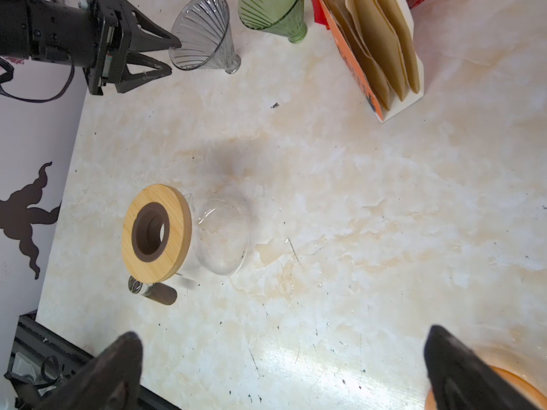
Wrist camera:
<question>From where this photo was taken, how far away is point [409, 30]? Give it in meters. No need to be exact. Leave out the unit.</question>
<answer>0.26</answer>
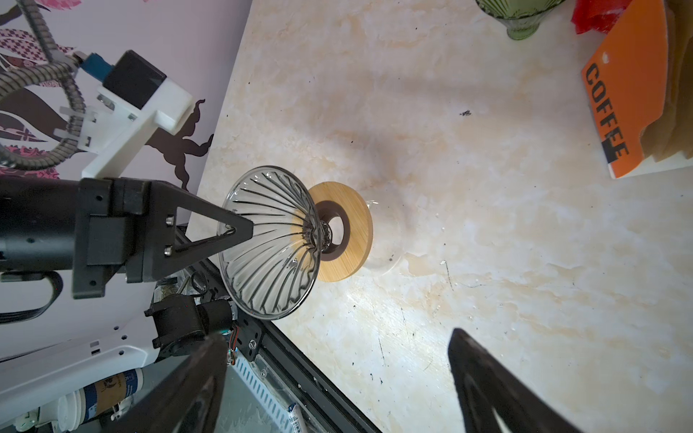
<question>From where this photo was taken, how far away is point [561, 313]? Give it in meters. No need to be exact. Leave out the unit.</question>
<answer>0.25</answer>
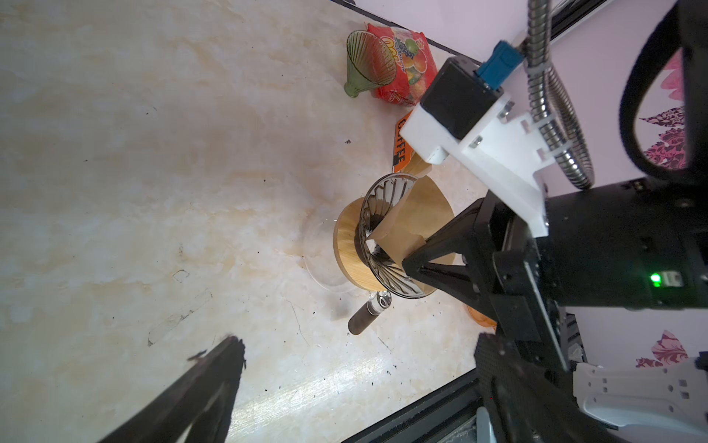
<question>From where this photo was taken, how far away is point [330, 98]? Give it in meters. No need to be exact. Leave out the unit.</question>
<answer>0.44</answer>
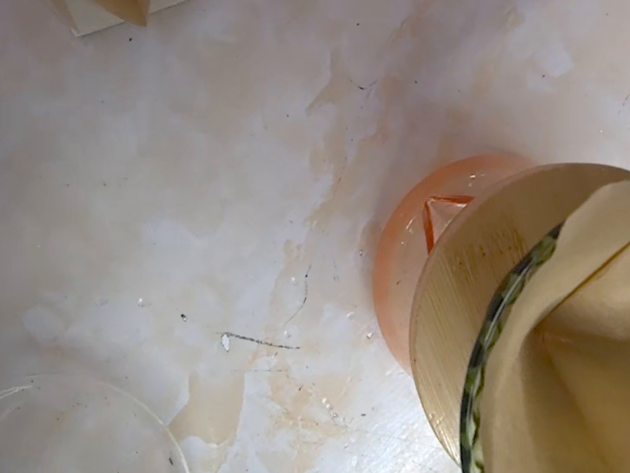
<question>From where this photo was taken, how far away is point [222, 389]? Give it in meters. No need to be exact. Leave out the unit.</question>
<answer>0.27</answer>
